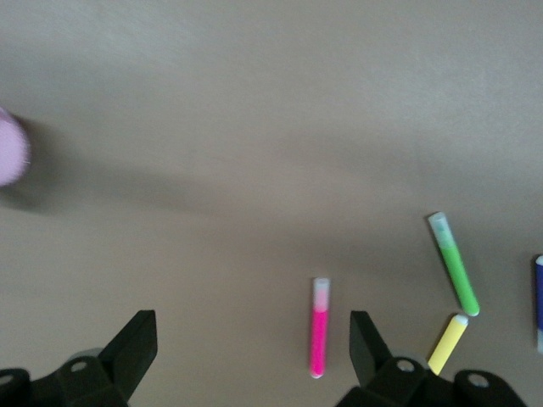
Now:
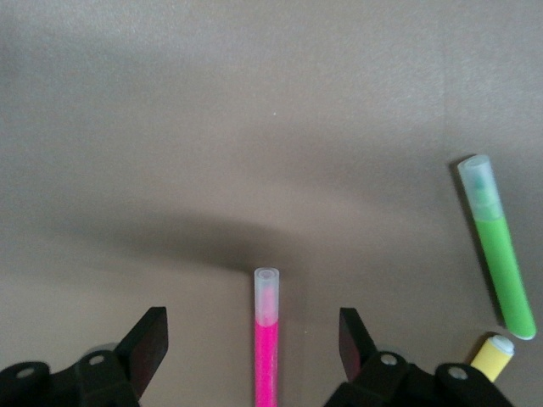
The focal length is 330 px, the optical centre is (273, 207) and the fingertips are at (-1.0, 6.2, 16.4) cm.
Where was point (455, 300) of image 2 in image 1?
[431, 294]
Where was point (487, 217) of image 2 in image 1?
[446, 246]
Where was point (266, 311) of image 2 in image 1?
[320, 303]
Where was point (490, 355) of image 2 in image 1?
[454, 327]
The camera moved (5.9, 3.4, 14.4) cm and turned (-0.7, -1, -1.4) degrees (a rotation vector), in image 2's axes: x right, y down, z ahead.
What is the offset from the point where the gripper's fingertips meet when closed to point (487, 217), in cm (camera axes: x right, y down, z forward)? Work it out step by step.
In image 1: (446, 246)
Lens distortion: small
With the camera's turn undone = (446, 246) rotated by (0.7, 1, 1.4) degrees = (452, 247)
Parallax in x = 452 - 487 = -35 px
Pixels from centre = 452 - 273 = 179 px
Depth = (focal length * move right - pixels from centre * move ahead) / parallax = (330 * 5.9 - 179 * 14.4) / (-35) = (1947 - 2577.6) / (-35) = -630.6 / (-35) = 18.0 cm
Right of the camera = (x - centre x) * depth / focal length = (487 - 273) * 18.0 / 330 = 11.7 cm
Down from the camera = (y - centre y) * depth / focal length = (217 - 207) * 18.0 / 330 = 0.5 cm
Offset = (right, down, depth) - fingertips = (11.7, 0.5, 18.0) - (-1.0, 6.2, 16.4) = (12.7, -5.7, 1.6) cm
Would closing now pinch that exact spot? no
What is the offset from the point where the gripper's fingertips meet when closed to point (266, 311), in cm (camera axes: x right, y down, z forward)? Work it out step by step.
In image 1: (320, 303)
Lens distortion: small
With the camera's turn undone = (320, 303) rotated by (0.7, 1, 1.4) degrees = (323, 300)
Parallax in x = 323 - 266 = 57 px
Pixels from centre = 323 - 273 = 50 px
Depth = (focal length * move right - pixels from centre * move ahead) / parallax = (330 * 5.9 - 50 * 14.4) / 57 = (1947 - 720) / 57 = 1227 / 57 = 21.5 cm
Right of the camera = (x - centre x) * depth / focal length = (266 - 273) * 21.5 / 330 = -0.5 cm
Down from the camera = (y - centre y) * depth / focal length = (311 - 207) * 21.5 / 330 = 6.8 cm
Offset = (right, down, depth) - fingertips = (-0.5, 6.8, 21.5) - (-1.0, 6.2, 16.4) = (0.5, 0.6, 5.1) cm
Would closing now pinch that exact spot? no
